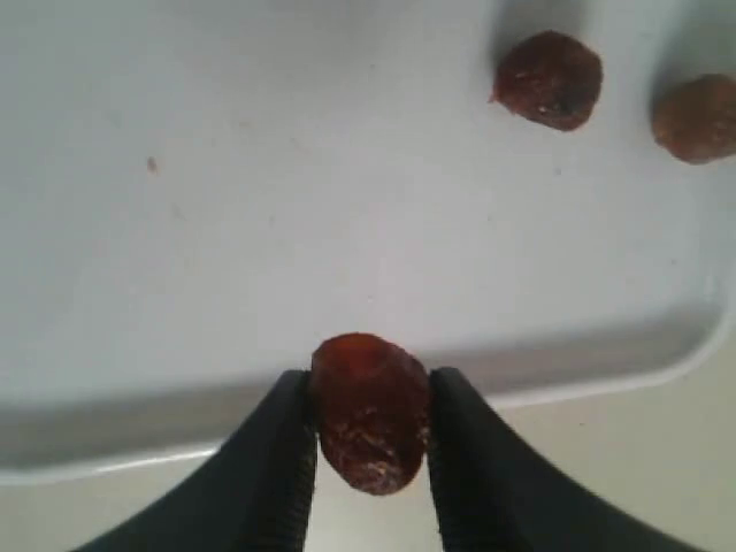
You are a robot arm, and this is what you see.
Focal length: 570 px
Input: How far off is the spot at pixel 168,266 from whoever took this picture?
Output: 16.4 cm
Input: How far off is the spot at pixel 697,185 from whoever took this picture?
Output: 18.8 cm
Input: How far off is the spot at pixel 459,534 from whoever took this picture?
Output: 9.0 cm
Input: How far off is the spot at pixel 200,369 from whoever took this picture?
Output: 17.7 cm
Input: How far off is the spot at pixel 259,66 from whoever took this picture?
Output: 15.1 cm
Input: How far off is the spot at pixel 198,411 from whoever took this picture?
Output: 18.1 cm
